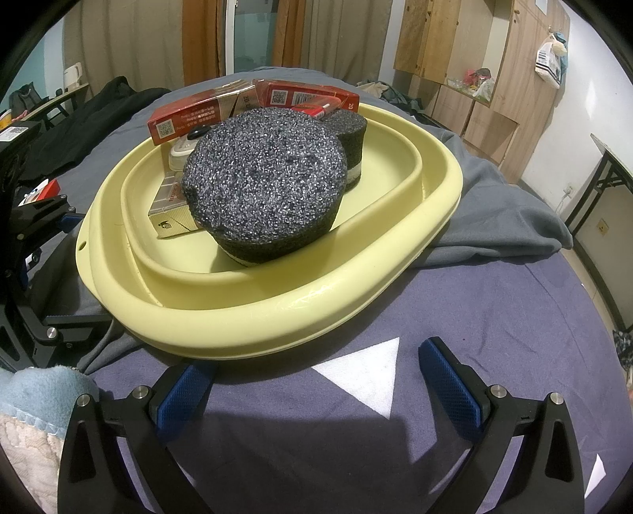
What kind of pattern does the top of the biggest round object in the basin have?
Dark grey with light speckles
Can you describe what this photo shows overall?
A yellow plastic basin holding dark speckled round objects and some small boxes sits on a bed or similar surface covered in fabric. Two black gripper fingers with blue pads reach in from the bottom of the view. Behind them is a room with curtains, wooden shelving and a white wall.
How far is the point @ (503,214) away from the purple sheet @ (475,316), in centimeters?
about 9.4 centimeters
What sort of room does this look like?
A lived-in room, probably a bedroom
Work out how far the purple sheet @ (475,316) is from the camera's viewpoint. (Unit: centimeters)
about 9.8 centimeters
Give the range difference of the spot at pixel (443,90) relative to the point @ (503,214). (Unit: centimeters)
about 96.1 centimeters
